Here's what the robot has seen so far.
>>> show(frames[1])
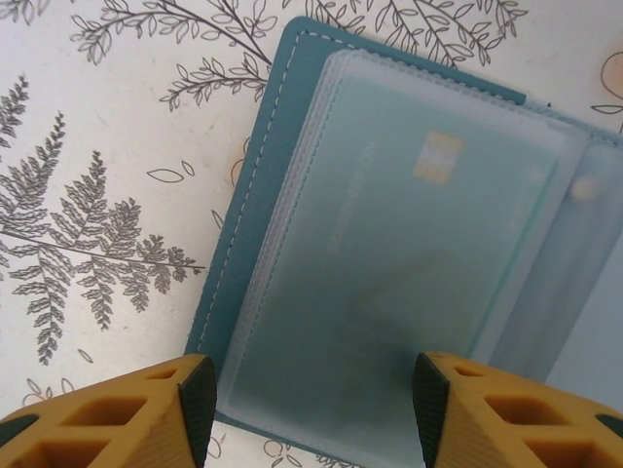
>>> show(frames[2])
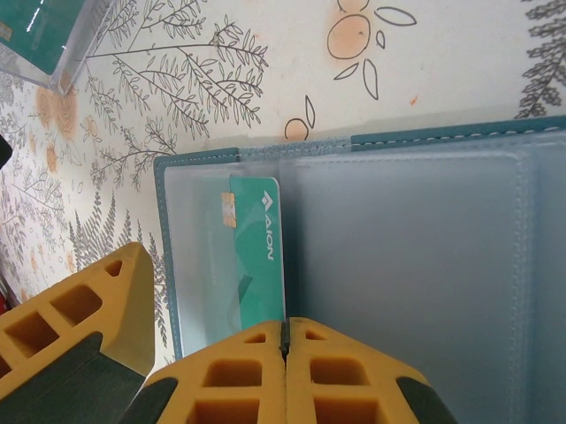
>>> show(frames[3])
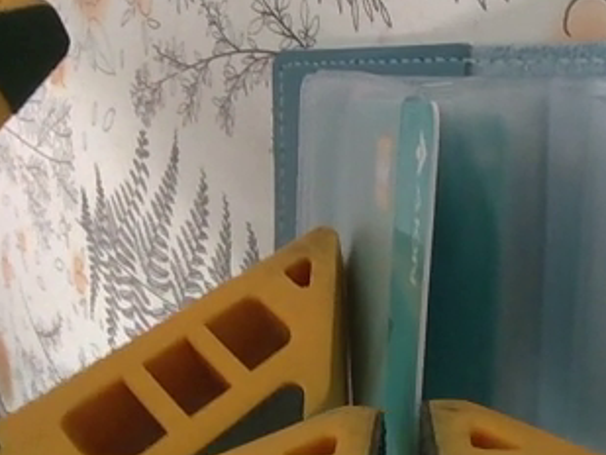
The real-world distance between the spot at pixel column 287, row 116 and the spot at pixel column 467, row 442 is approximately 10.0 cm.
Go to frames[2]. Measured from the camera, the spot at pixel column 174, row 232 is 15.7 cm away.
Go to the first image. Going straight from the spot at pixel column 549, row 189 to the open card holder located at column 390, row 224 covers 3.9 cm.
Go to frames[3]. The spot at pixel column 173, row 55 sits 21.2 cm from the camera.
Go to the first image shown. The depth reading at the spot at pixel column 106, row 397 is 7.0 cm.
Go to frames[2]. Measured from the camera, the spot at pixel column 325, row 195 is 9.7 cm away.
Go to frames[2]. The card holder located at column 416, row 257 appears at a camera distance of 8.2 cm.
